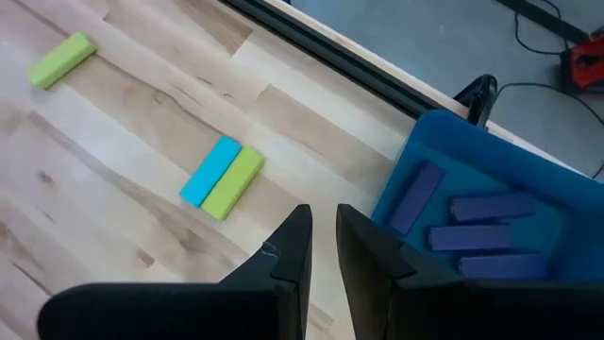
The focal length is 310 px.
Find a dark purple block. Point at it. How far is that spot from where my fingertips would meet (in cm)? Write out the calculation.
Where the fingertips would meet: pixel (330, 219), depth ≈ 10.9 cm
Dark purple block: pixel (506, 204), depth ≈ 29.2 cm
Ahead = object depth - fingertip depth = 29.2 - 10.9 = 18.3 cm
Right of the fingertips ≈ 18.7 cm
Down from the fingertips ≈ 1.7 cm
Straight-line distance = sqrt(ahead^2 + right^2 + down^2) = sqrt(18.3^2 + 18.7^2 + 1.7^2) = 26.2 cm
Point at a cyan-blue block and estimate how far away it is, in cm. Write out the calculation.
Position in the image: (219, 160)
Edge pixels: (187, 201), (233, 140)
Apparent size = sqrt((233 - 187)^2 + (201 - 140)^2) = 76 px
Physical size ≈ 7.6 cm
Distance = focal length * physical size / apparent size = 310 * 7.6 / 76 = 31.0 cm
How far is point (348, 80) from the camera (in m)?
0.339
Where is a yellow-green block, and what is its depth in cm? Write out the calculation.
Position in the image: (76, 47)
Edge pixels: (32, 82), (87, 39)
Apparent size = sqrt((87 - 32)^2 + (82 - 39)^2) = 70 px
Physical size ≈ 7.6 cm
Distance = focal length * physical size / apparent size = 310 * 7.6 / 70 = 33.7 cm
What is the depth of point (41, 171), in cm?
33.0
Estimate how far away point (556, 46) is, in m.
1.236
